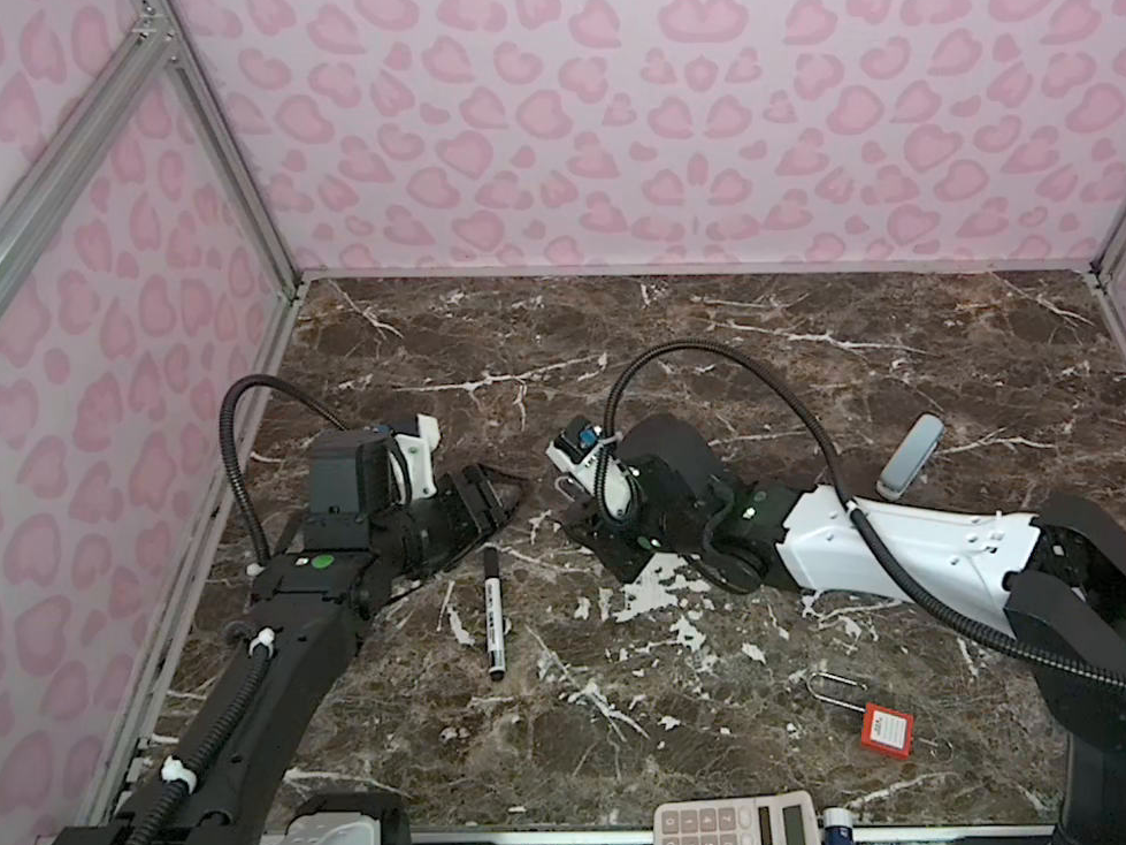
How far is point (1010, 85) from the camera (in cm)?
105.1
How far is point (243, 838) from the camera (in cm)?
41.1
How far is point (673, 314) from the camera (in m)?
1.18
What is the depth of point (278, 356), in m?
1.18
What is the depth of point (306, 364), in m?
1.13
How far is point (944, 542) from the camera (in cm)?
54.2
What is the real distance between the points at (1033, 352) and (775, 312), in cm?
34.0
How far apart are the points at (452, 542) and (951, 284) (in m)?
0.79
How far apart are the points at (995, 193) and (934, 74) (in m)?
0.22
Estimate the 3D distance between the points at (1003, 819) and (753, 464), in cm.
42.6
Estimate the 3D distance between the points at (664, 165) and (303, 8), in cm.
46.2
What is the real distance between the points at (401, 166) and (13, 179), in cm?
44.7
